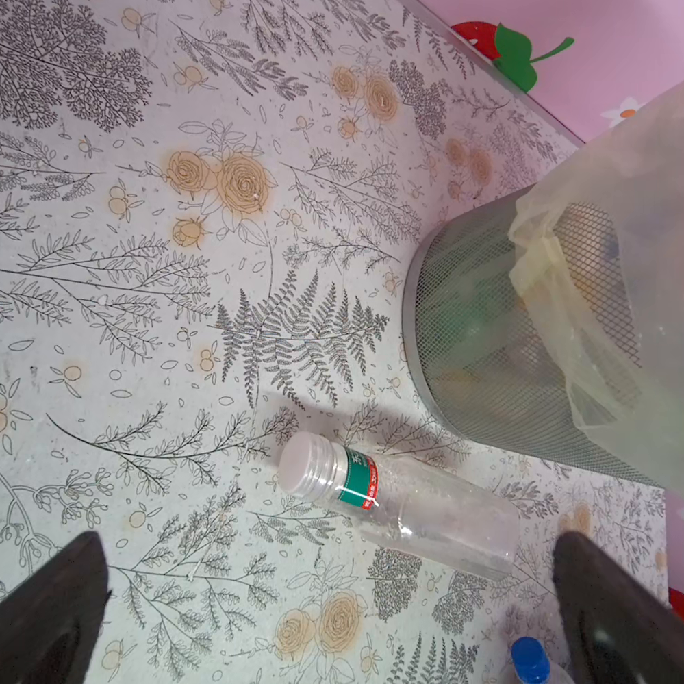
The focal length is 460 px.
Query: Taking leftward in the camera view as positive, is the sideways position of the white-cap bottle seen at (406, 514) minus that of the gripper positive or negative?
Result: negative
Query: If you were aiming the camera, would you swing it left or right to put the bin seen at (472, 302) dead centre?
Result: right
